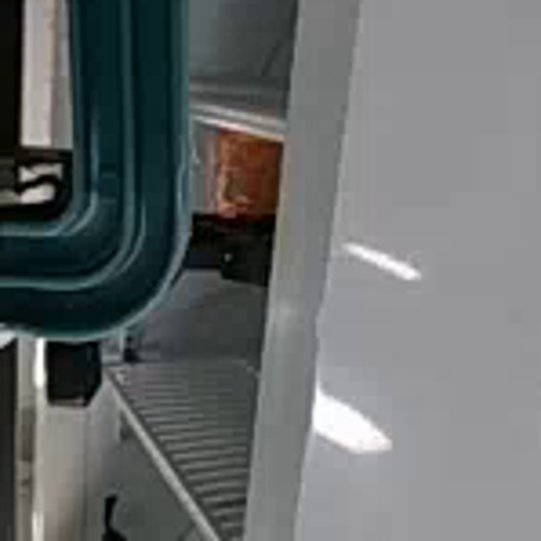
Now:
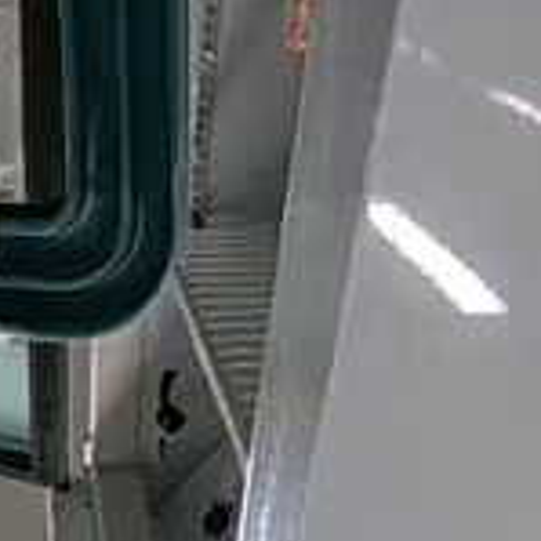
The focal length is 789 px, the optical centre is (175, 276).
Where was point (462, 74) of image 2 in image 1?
[375, 210]
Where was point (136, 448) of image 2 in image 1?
out of view
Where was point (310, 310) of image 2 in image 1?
[295, 358]
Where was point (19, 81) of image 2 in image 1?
out of view
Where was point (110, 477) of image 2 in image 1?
out of view
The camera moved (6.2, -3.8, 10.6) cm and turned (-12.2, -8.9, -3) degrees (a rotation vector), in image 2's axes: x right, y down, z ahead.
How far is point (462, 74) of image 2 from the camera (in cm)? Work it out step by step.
Match in image 1: (375, 210)
Lens distortion: small
Corrected for the turn = (375, 210) rotated by (12.2, 8.9, 3) degrees = (532, 41)
Parallax in x = 532 − 462 = 70 px
Pixels from centre = 532 − 175 = 357 px
Depth = (focal length × move right − pixels from centre × move ahead) ÷ parallax = (789 × 6.2 − 357 × 10.6) ÷ 70 = (4891.8 − 3784.2) ÷ 70 = 1107.6 ÷ 70 = 15.8 cm
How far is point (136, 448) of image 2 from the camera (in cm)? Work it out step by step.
Match in image 1: out of view, so can't triangulate
Depth ≈ 79.3 cm
